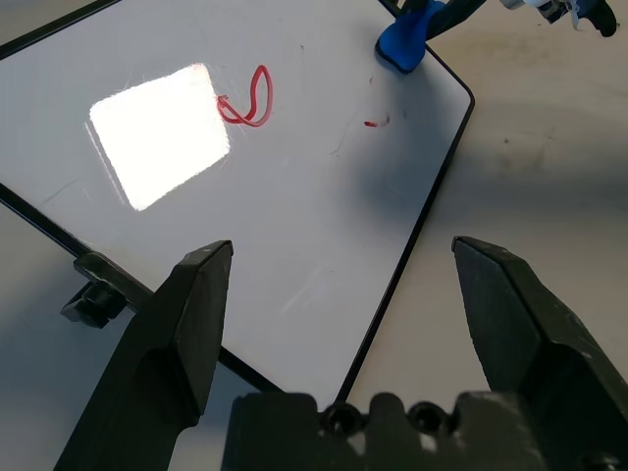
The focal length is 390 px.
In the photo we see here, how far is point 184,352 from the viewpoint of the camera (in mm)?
82

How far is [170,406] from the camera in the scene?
8.4 cm

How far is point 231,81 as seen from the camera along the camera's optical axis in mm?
214

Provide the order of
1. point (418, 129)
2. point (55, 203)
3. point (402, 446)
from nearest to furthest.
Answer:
point (402, 446), point (55, 203), point (418, 129)

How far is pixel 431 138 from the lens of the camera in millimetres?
283

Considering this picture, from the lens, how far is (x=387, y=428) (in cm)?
6.1

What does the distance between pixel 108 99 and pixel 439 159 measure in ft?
0.701

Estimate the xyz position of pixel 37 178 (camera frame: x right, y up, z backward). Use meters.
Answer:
(-0.113, 0.024, -0.156)

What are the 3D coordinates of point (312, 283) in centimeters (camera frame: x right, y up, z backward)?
(-0.1, -2.3, -20.0)

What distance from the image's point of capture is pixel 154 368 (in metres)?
0.078

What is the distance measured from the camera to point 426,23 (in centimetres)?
29.7

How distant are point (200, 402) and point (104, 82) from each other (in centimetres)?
16.0

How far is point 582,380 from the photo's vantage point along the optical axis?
71 mm

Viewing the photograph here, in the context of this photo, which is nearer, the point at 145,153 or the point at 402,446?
the point at 402,446

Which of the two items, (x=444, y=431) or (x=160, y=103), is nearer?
(x=444, y=431)

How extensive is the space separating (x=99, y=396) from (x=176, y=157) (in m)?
0.141

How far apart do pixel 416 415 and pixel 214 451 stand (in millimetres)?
141
